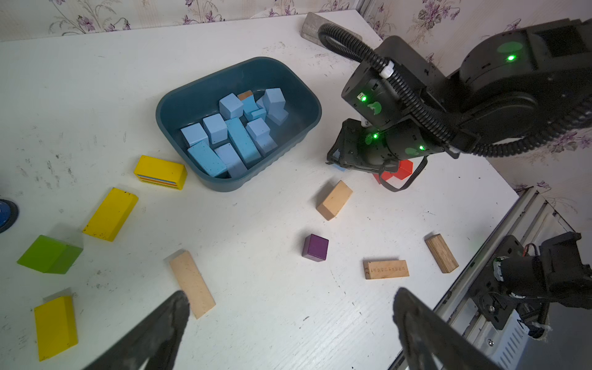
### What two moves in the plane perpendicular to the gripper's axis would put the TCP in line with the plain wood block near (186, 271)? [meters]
0.135 meters left / 0.126 meters down

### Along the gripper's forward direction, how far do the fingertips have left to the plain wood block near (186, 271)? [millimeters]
125 millimeters

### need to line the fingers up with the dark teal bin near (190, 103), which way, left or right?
left

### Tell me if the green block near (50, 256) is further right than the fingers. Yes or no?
no

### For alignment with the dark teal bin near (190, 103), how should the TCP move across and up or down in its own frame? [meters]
0.165 meters left / 0.042 meters up

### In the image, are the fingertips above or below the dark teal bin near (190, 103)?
below

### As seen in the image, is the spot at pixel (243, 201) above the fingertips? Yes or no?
yes

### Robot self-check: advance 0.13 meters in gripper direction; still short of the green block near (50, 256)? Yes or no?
no

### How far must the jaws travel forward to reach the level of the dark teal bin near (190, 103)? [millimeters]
291 millimeters

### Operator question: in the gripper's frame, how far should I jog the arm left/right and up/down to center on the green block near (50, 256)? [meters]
0.261 meters left / 0.080 meters down

